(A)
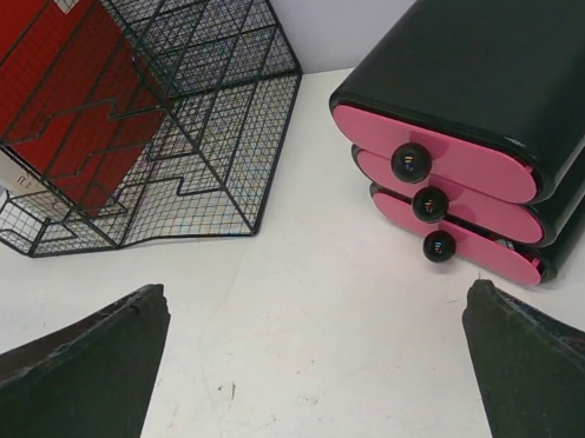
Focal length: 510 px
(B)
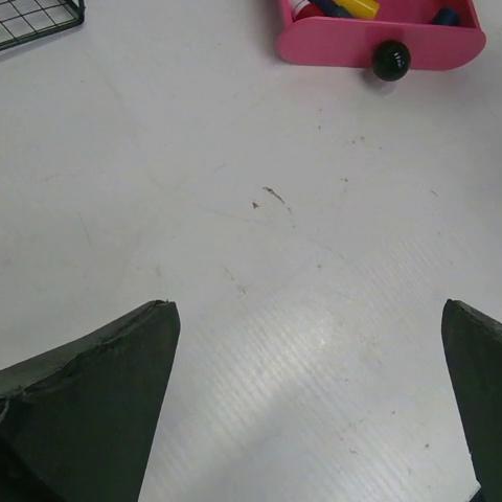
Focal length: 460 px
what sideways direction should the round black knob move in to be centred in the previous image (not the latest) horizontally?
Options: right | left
left
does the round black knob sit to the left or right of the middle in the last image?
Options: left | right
right
